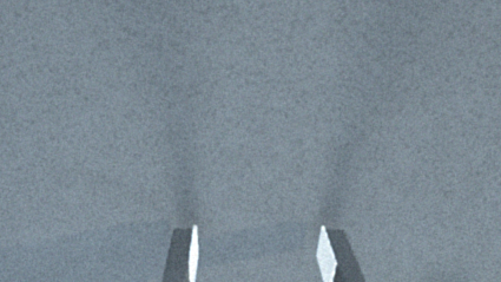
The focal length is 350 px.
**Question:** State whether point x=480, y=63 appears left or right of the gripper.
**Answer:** The answer is right.

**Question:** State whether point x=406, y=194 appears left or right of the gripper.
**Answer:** The answer is right.

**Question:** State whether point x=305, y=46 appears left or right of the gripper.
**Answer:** The answer is right.

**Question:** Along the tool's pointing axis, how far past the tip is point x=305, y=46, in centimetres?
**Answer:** Looks like 0.5 cm.

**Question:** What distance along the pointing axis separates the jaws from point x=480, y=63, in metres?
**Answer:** Approximately 0.005 m.

